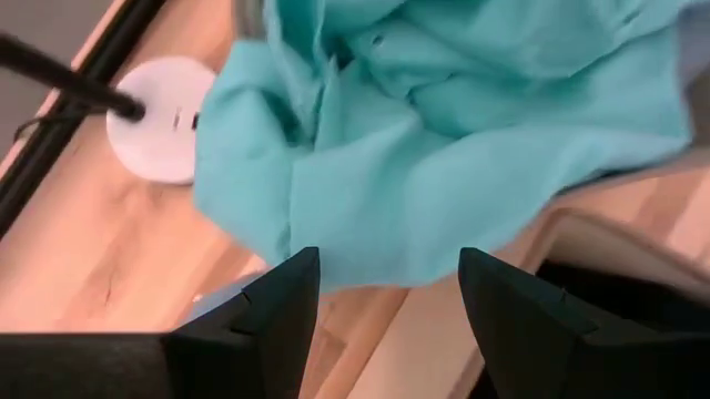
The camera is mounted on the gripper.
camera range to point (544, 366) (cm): 6.5
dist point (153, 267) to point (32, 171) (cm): 16.0
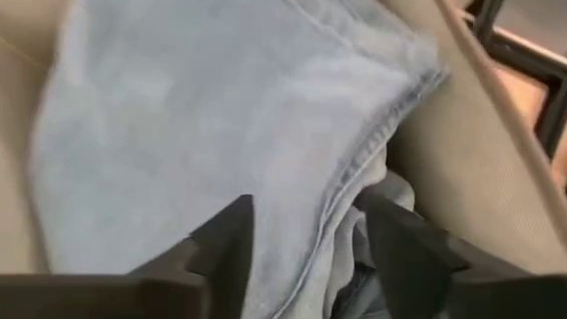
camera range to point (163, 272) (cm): 5.8
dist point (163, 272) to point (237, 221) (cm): 2.7
